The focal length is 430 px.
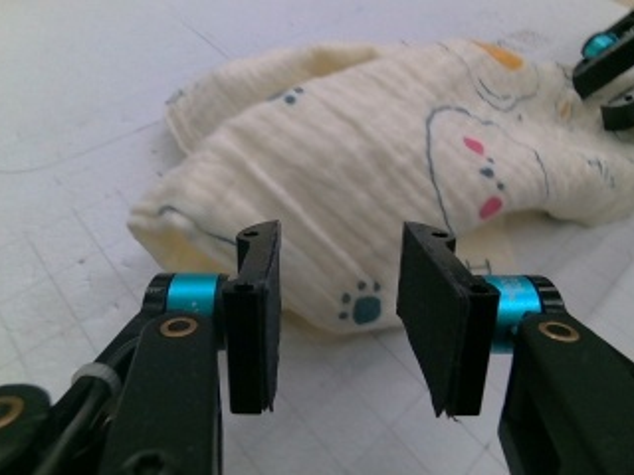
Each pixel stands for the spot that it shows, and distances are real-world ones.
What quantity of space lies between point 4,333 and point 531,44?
0.35 metres

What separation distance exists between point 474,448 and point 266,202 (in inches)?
4.05

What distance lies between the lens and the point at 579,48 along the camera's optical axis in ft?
1.04

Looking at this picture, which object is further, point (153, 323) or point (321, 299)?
point (321, 299)

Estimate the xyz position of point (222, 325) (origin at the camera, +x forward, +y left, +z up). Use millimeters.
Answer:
(78, 17, -16)

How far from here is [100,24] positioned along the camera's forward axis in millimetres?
264

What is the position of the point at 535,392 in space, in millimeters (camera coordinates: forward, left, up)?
(65, -32, -23)

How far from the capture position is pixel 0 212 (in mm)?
170

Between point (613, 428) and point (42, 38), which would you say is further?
point (42, 38)

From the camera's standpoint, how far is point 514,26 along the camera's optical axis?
327 millimetres

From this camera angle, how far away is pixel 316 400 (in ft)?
0.46

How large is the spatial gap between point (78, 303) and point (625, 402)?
15.7cm

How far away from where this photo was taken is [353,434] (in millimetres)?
136

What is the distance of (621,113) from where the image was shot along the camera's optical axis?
0.24m

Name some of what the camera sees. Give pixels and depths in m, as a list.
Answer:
- cloth (395,169): 0.148 m

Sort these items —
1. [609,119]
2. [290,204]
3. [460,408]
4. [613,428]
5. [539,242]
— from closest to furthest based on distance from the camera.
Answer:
[613,428] → [460,408] → [290,204] → [539,242] → [609,119]

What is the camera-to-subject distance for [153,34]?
0.26 m

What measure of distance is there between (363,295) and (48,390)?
105 mm
